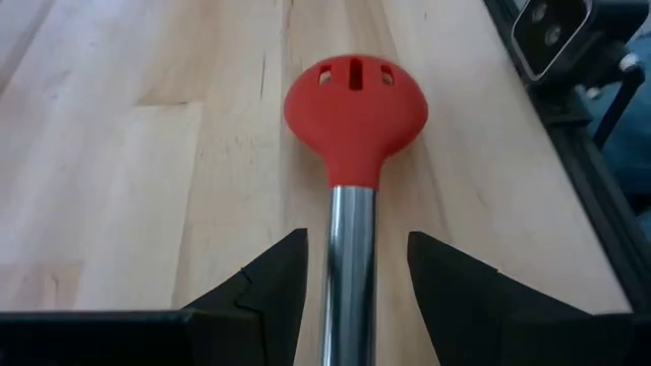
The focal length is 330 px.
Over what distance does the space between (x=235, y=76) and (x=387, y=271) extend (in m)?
0.150

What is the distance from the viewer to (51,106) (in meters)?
0.202

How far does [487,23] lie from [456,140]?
107 mm

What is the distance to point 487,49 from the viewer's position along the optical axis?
21.8cm

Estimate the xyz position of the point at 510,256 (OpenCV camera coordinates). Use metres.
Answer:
(0.085, 0.033, 0.154)

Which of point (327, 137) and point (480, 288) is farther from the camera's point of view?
point (327, 137)

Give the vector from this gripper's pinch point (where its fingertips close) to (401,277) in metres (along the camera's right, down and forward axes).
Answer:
(0.023, 0.023, 0.041)

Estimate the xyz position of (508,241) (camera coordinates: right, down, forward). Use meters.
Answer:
(0.086, 0.027, 0.157)

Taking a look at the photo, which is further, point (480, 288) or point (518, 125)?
point (518, 125)

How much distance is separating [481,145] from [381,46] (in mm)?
93

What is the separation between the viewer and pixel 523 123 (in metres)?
0.188

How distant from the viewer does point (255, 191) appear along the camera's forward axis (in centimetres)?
16.8

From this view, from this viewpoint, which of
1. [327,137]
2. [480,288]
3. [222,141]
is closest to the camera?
[480,288]

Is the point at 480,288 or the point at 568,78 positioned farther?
the point at 568,78

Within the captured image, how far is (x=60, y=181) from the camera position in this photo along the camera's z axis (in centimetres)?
17.5

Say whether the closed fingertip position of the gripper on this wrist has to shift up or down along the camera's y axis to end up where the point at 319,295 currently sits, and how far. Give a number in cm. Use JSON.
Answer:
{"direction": "down", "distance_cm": 3.0}

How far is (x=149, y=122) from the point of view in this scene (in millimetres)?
193

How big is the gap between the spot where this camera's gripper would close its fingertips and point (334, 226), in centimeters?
1.3

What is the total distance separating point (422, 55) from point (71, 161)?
0.220 metres

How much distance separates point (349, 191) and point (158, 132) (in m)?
0.131

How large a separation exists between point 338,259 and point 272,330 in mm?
49

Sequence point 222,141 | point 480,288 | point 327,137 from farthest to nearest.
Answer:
point 222,141 → point 327,137 → point 480,288

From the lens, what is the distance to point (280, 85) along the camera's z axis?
0.664 feet

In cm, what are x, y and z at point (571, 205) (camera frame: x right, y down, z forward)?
(12.3, 1.0, 16.5)

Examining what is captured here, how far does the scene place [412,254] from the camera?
0.331 ft

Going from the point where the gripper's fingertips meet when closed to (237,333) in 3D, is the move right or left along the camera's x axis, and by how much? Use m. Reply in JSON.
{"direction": "left", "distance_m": 0.023}

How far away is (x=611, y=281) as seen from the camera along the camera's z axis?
14.8 cm
